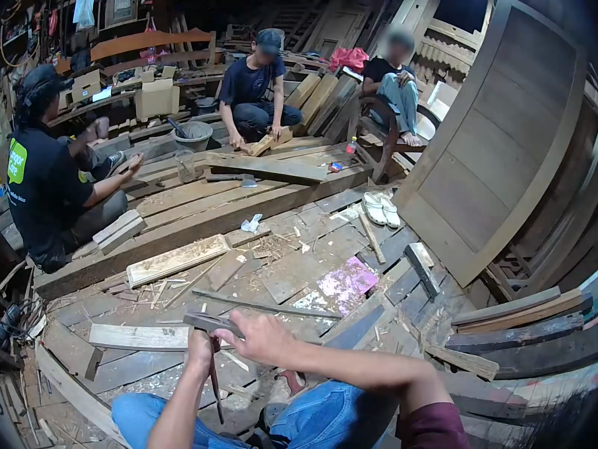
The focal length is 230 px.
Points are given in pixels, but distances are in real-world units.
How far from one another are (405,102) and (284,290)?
1381 millimetres

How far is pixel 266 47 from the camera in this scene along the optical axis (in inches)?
40.96

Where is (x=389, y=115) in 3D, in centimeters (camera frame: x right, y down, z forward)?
(62.5, -73.6, 135.3)

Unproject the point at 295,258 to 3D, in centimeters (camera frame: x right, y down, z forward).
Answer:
(-1.8, 15.7, 105.0)

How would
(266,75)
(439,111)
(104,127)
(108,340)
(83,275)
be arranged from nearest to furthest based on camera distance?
(108,340) < (83,275) < (104,127) < (266,75) < (439,111)

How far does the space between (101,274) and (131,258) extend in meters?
0.17

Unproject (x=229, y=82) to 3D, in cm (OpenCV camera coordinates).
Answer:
(-44.3, -92.4, 124.2)

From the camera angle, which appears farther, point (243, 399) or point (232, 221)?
point (232, 221)

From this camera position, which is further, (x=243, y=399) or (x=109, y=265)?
(x=109, y=265)

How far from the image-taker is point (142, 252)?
788mm

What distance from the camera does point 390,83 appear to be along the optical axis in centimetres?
120.4

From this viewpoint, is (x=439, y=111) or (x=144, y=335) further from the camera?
(x=439, y=111)

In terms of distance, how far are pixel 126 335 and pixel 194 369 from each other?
21.90 inches

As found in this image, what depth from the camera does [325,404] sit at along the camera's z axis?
36.4 cm

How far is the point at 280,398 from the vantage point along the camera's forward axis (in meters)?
0.62

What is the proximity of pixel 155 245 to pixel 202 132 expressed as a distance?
3.265 ft

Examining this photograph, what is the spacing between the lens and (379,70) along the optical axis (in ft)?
4.66

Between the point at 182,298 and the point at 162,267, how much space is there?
0.508 ft

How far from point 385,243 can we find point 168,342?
1173 mm

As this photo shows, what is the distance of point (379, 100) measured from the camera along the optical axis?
1.40 m

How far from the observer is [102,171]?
983mm

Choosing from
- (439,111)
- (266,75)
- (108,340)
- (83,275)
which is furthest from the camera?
(439,111)

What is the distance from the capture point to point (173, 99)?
1337mm
